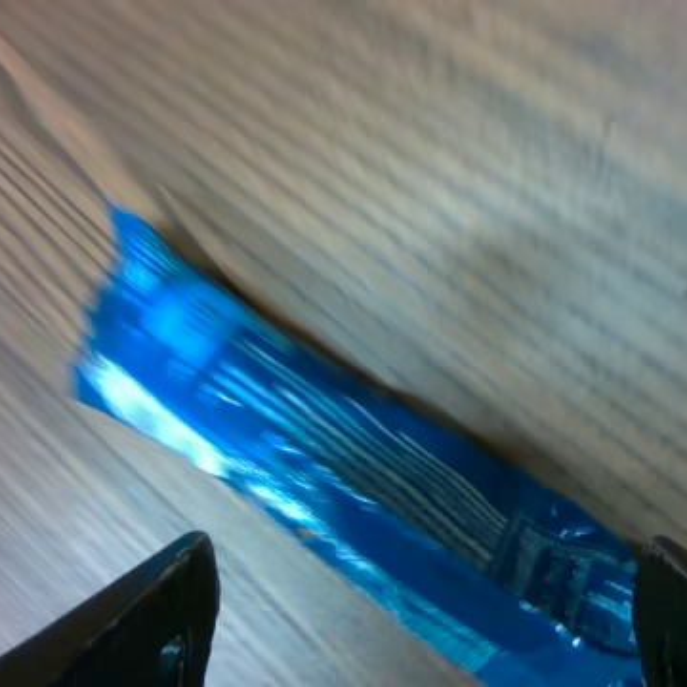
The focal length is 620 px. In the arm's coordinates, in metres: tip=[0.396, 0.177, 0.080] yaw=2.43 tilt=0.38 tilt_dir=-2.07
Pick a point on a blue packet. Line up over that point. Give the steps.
Blue packet: at (485, 560)
Going straight down, the gripper lands at: (448, 438)
Gap right in the image ~ 0.012 m
Gap up in the image ~ -0.033 m
Image right, in the arm's axes = (cos(yaw), sin(yaw)) = (cos(2.43), sin(2.43)) = (-0.757, 0.653)
Image up, in the arm's axes = (-sin(yaw), cos(yaw)) = (-0.653, -0.757)
Move = gap right * image right + gap up * image up = 0.012 * (-0.757, 0.653) + (-0.033) * (-0.653, -0.757) = (0.012, 0.033) m
New position = tip + move = (0.396, 0.177) + (0.012, 0.033) = (0.408, 0.210) m
Distance to move = sqrt(0.012**2 + 0.033**2) = 0.035 m
Lined up before the move (within 0.02 m)? 0.035 >= 0.02, so no
